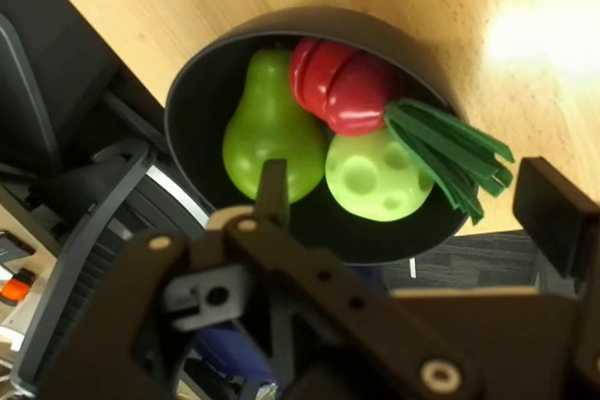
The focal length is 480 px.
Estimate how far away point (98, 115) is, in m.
1.534
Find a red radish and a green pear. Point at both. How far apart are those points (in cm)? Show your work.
Red radish: pixel (346, 88), depth ≈ 22.3 cm
Green pear: pixel (270, 126), depth ≈ 26.2 cm
Offset across the image ≈ 4.3 cm
Depth offset = 26.2 − 22.3 = 3.9 cm
Straight-line distance = √(offset across the image² + depth offset²) = √(4.3² + 3.9²) = 5.8 cm
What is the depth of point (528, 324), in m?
0.087
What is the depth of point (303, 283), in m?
0.087
